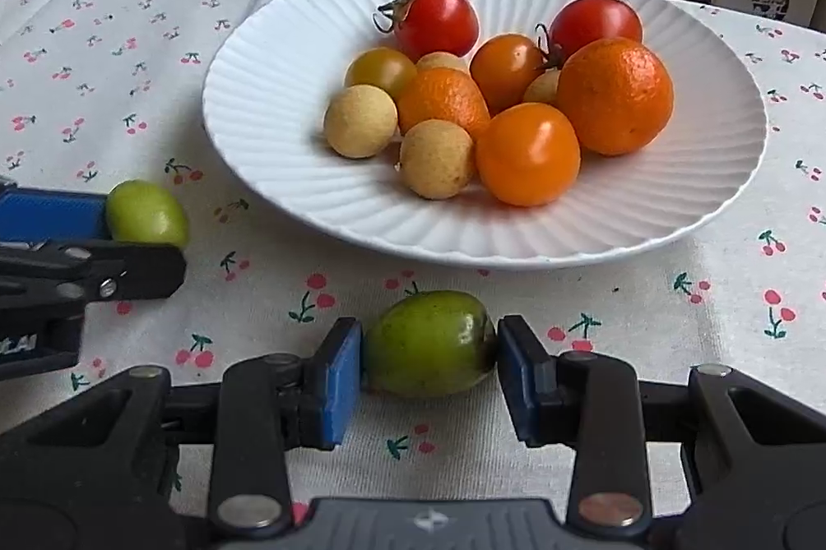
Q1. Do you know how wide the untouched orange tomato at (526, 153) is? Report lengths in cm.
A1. 3.2 centimetres

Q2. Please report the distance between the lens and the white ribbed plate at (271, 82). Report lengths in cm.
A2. 23.3 centimetres

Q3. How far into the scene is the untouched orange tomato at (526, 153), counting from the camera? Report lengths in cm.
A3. 18.1 centimetres

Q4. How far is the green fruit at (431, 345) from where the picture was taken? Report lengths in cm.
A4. 13.0 centimetres

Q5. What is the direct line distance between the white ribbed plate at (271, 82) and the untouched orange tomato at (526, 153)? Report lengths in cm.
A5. 10.9 centimetres

